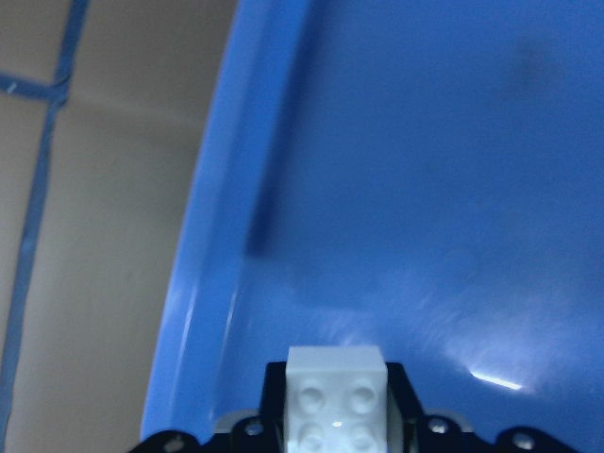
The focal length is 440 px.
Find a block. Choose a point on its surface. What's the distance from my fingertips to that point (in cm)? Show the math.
Where the fingertips would meet: pixel (338, 385), depth ≈ 16.0 cm
Block: pixel (336, 384), depth ≈ 13.4 cm
Forward = object depth − fingertip depth = 13.4 − 16.0 = -2.6 cm
Right of the fingertips ≈ -0.2 cm
Down from the fingertips ≈ -1.0 cm
Distance = √(forward² + right² + down²) = √((-2.6)² + (-0.2)² + (-1.0)²) = 2.8 cm
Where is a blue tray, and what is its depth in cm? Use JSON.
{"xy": [397, 195], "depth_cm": 21.3}
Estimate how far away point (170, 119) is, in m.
0.23
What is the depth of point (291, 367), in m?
0.14
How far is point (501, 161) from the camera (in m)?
0.21
